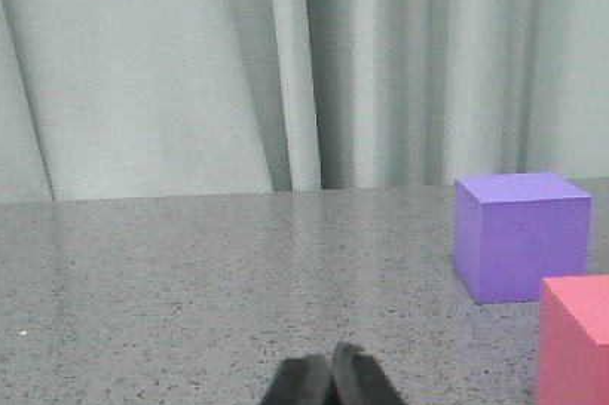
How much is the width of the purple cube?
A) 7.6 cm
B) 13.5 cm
A)

